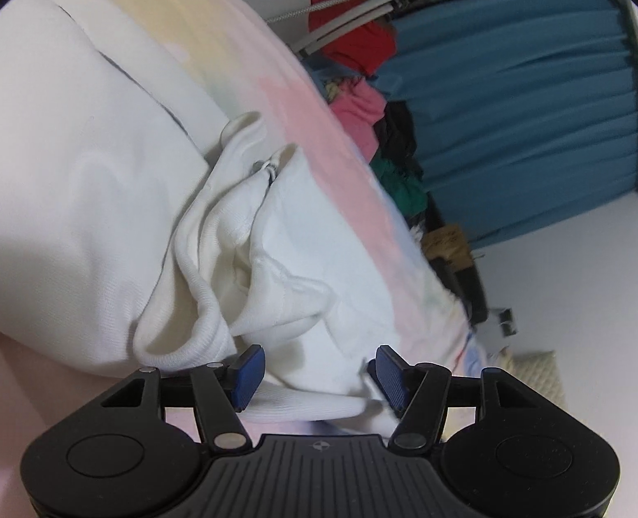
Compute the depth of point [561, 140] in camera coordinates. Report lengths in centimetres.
Looks like 138.1 centimetres.

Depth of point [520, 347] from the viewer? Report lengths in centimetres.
151.0 centimetres or so.

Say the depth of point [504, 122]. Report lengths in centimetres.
The camera is 143.5 centimetres from point [504, 122].

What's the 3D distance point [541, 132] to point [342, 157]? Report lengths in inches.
Just about 68.7 inches.

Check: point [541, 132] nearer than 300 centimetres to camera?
yes

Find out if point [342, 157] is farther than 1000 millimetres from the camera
no

